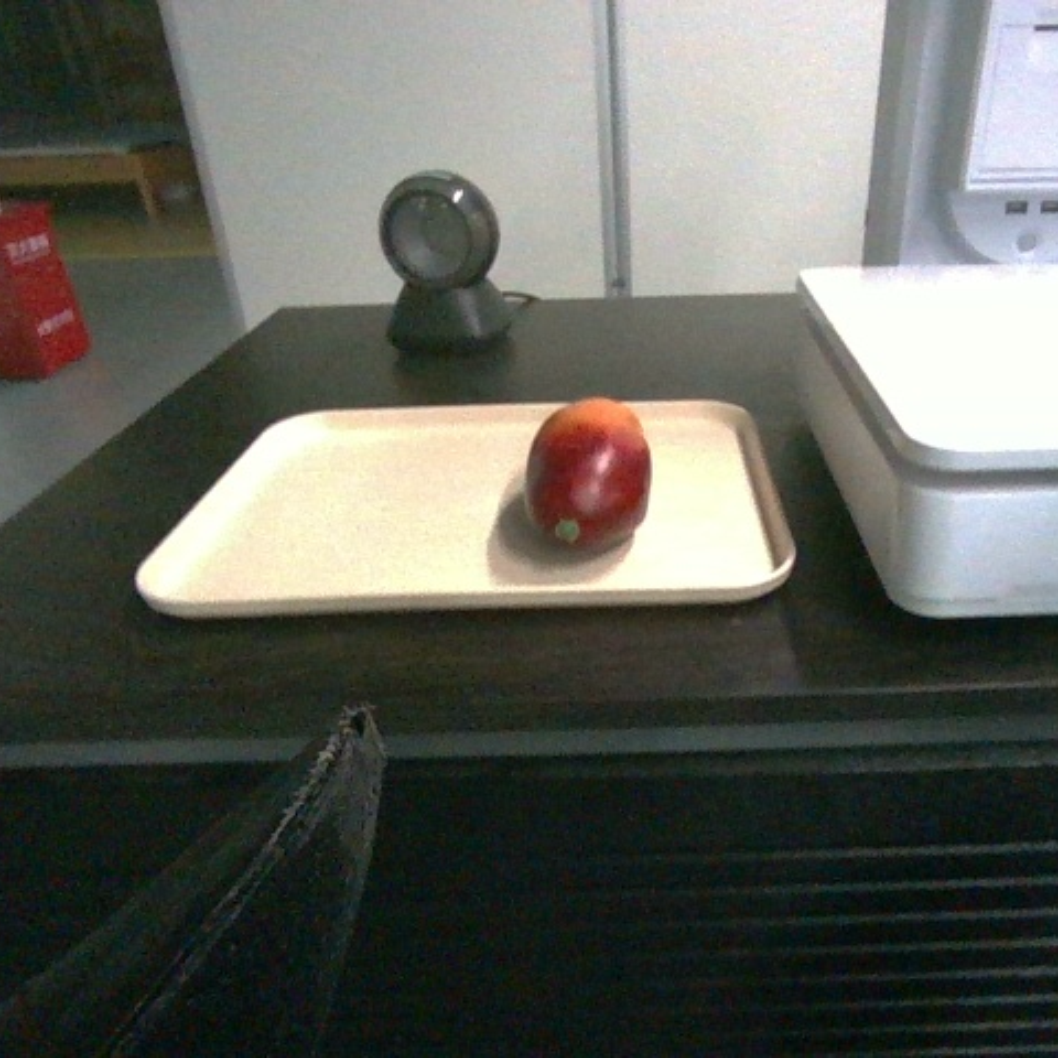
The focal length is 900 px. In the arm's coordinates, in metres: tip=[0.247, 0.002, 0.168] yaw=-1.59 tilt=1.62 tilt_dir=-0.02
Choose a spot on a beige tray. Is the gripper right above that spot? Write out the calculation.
Beige tray: at (333, 519)
Where the gripper would land: below the image
Gap right in the image ≈ -0.183 m
Gap up in the image ≈ 0.348 m
Image right, in the arm's axes = (cos(yaw), sin(yaw)) = (cos(-1.59), sin(-1.59)) = (-0.019, -1.000)
Image up, in the arm's axes = (-sin(yaw), cos(yaw)) = (1.000, -0.019)
Move = gap right × image right + gap up × image up = -0.183 × (-0.019, -1.000) + 0.348 × (1.000, -0.019) = (0.351, 0.176) m
Target = tip + move = (0.247, 0.002) + (0.351, 0.176) = (0.598, 0.178) m
Distance to move = √(0.351² + 0.176²) = 0.393 m
Lined up (within 0.02 m)? 0.393 ≥ 0.02, so no
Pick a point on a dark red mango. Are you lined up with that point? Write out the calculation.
Dark red mango: at (589, 472)
Where the gripper would land: below the image
Gap right in the image ≈ -0.041 m
Gap up in the image ≈ 0.298 m
Image right, in the arm's axes = (cos(yaw), sin(yaw)) = (cos(-1.59), sin(-1.59)) = (-0.019, -1.000)
Image up, in the arm's axes = (-sin(yaw), cos(yaw)) = (1.000, -0.019)
Move = gap right × image right + gap up × image up = -0.041 × (-0.019, -1.000) + 0.298 × (1.000, -0.019) = (0.299, 0.035) m
Target = tip + move = (0.247, 0.002) + (0.299, 0.035) = (0.546, 0.037) m
Distance to move = √(0.299² + 0.035²) = 0.301 m
Lined up (within 0.02 m)? 0.301 ≥ 0.02, so no
